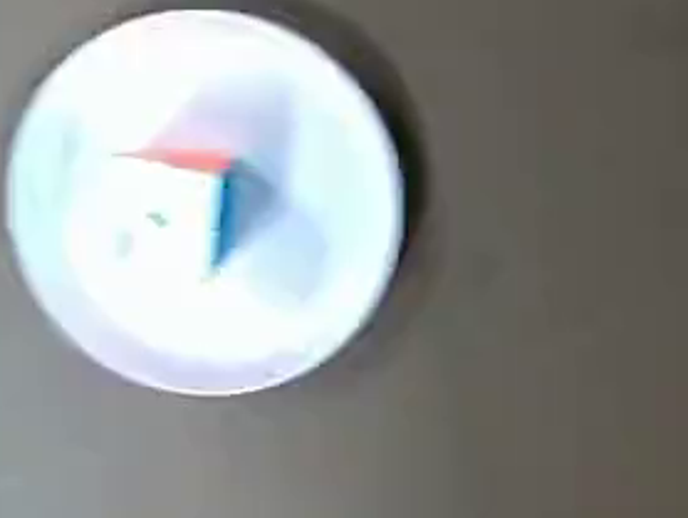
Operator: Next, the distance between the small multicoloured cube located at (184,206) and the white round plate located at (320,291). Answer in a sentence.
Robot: It's about 8.4 centimeters.
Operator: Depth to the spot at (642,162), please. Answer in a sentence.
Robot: It's roughly 45.8 centimeters from the lens.
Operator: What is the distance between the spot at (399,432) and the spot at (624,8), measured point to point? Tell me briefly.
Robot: roughly 23.9 centimeters
